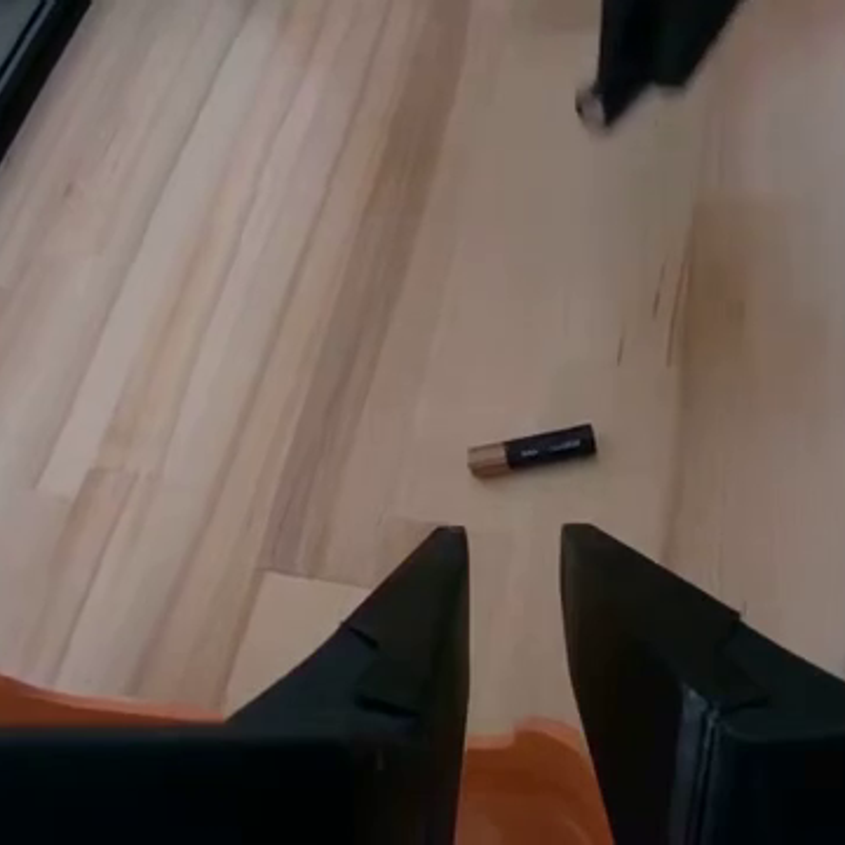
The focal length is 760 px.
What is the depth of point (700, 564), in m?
0.23
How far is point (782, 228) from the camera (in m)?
0.27
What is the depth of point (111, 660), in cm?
27.3
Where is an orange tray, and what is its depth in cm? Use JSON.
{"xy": [34, 707], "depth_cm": 20.8}
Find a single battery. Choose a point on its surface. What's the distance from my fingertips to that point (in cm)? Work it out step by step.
Where the fingertips would meet: pixel (505, 562), depth ~ 11.0 cm
Single battery: pixel (529, 447), depth ~ 25.4 cm
Ahead = object depth - fingertip depth = 25.4 - 11.0 = 14.4 cm
Right of the fingertips ~ 2.1 cm
Down from the fingertips ~ -1.3 cm
Distance = sqrt(ahead**2 + right**2 + down**2) = sqrt(14.4**2 + 2.1**2 + (-1.3)**2) = 14.6 cm
